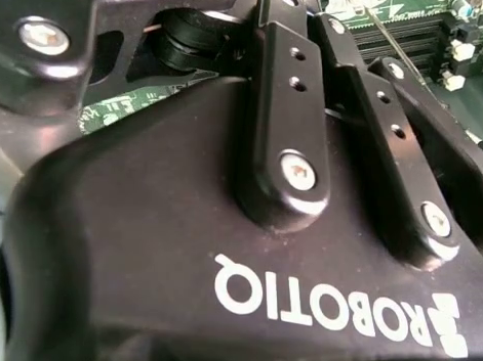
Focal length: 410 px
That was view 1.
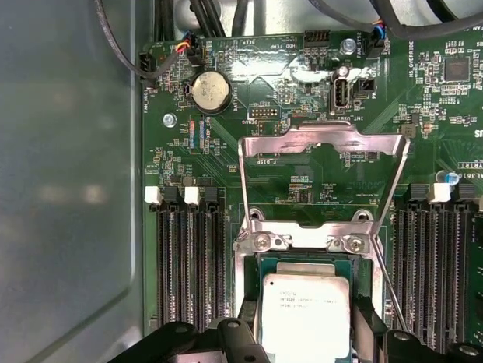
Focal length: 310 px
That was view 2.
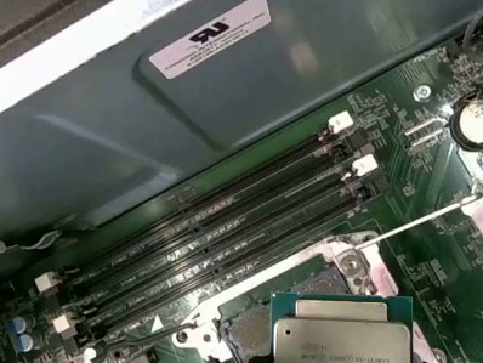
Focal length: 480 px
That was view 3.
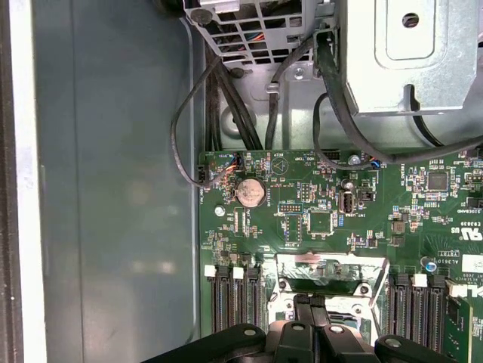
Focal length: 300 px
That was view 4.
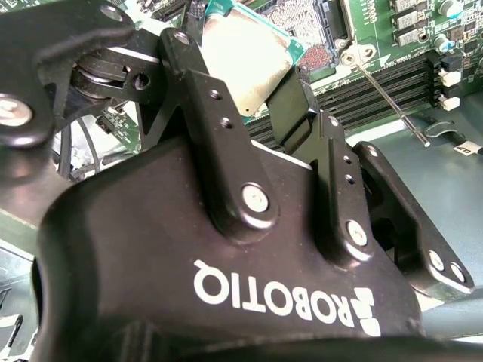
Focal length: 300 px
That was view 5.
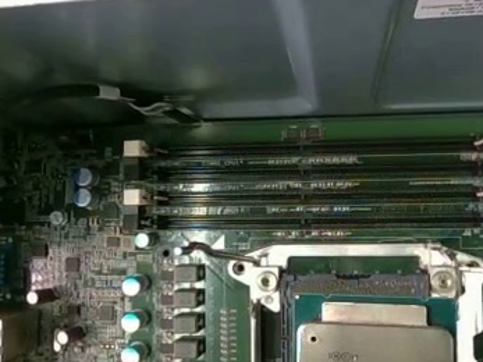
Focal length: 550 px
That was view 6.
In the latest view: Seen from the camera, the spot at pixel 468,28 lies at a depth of 136 millimetres.
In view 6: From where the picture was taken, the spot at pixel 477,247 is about 217 millimetres away.
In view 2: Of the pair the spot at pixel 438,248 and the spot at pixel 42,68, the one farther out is the spot at pixel 438,248.
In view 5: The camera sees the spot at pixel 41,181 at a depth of 62 millimetres.
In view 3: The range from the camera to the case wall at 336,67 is 184 millimetres.
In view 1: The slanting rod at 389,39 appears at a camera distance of 189 millimetres.
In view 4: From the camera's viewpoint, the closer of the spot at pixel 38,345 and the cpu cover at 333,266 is the spot at pixel 38,345.
